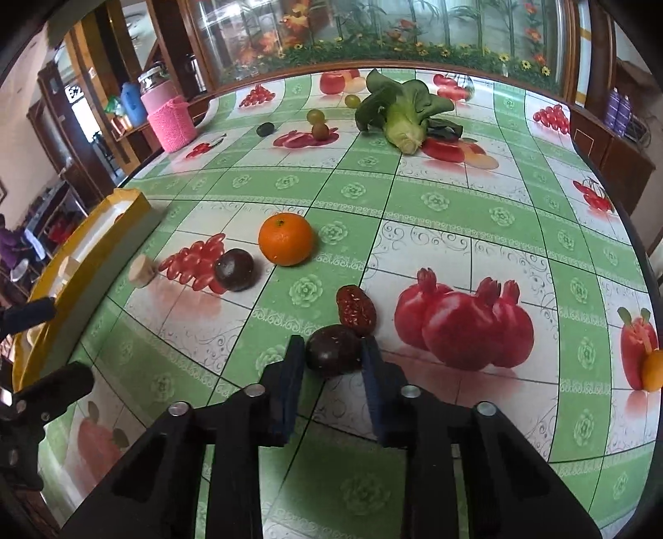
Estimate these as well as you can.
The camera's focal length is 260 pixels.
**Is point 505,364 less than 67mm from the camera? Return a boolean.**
False

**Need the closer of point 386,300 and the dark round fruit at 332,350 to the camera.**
The dark round fruit at 332,350.

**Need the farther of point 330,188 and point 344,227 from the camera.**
Point 330,188.

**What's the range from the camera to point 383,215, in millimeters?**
183mm.

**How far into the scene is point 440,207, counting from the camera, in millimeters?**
180mm.

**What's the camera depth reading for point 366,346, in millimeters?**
109mm.

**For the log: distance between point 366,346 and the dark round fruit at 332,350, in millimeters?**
16mm.

